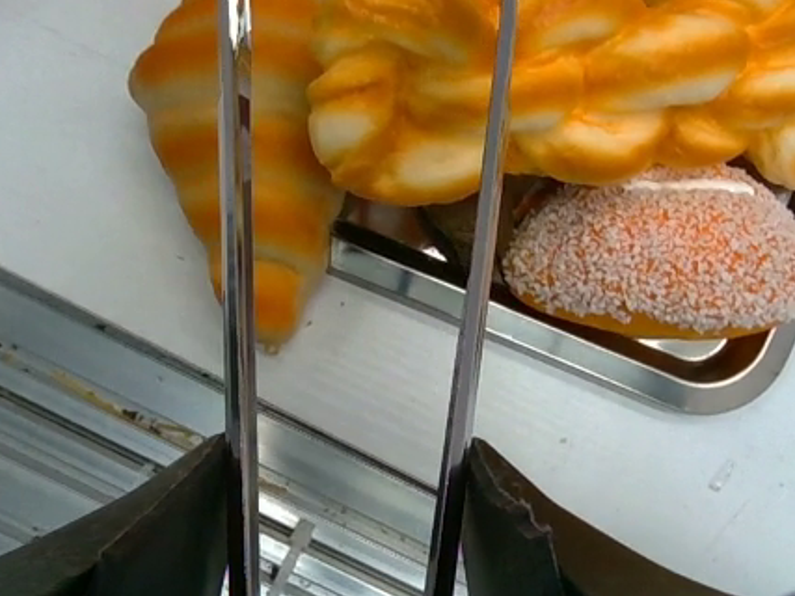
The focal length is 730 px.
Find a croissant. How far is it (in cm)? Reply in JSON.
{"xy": [257, 142], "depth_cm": 23.6}
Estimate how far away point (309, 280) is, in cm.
26.5
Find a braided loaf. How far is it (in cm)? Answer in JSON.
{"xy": [602, 77], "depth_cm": 21.4}
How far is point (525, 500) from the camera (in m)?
0.11
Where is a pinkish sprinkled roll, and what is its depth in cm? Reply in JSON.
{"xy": [663, 254], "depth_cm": 23.9}
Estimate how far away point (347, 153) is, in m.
0.21
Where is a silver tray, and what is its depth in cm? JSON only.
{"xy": [658, 384], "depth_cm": 29.2}
